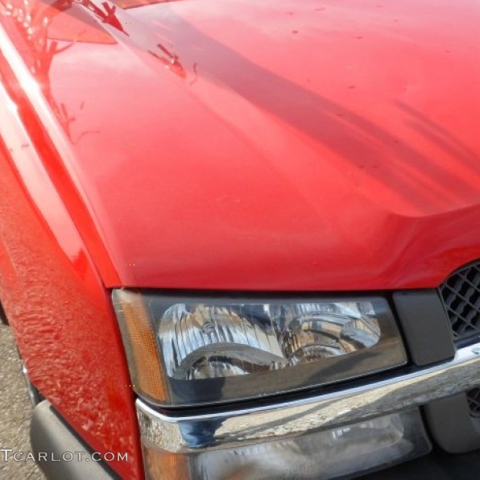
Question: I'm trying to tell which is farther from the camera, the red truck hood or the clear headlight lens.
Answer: the red truck hood

